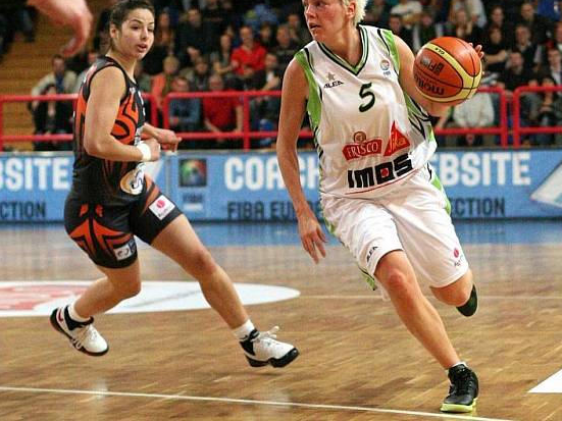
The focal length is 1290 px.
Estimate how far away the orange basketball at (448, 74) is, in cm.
564.8
